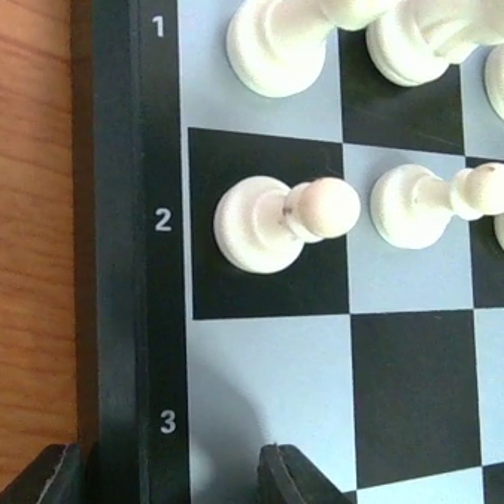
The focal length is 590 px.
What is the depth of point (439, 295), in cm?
12.2
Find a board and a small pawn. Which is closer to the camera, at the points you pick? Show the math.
Board: at (464, 385), depth ~ 12.2 cm
Small pawn: at (266, 221), depth ~ 10.1 cm
Compare the depths: 10.1 < 12.2
Closer: small pawn
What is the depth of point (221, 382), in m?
0.10
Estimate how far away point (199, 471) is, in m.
0.10
